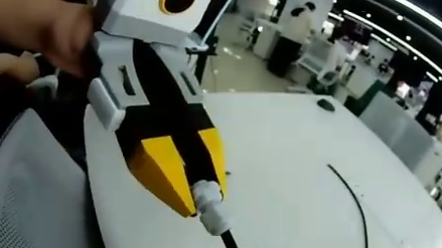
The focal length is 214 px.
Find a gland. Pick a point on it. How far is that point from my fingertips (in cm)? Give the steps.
Where the fingertips would meet: pixel (235, 245), depth ≈ 12.5 cm
Gland: pixel (208, 204), depth ≈ 11.5 cm
Forward = object depth - fingertip depth = 11.5 - 12.5 = -1.0 cm
Right of the fingertips ≈ -1.5 cm
Down from the fingertips ≈ -3.1 cm
Straight-line distance = √(forward² + right² + down²) = √((-1.0)² + (-1.5)² + (-3.1)²) = 3.6 cm
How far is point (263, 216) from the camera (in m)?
0.373
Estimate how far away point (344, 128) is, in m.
0.837
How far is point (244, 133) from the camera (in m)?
0.551
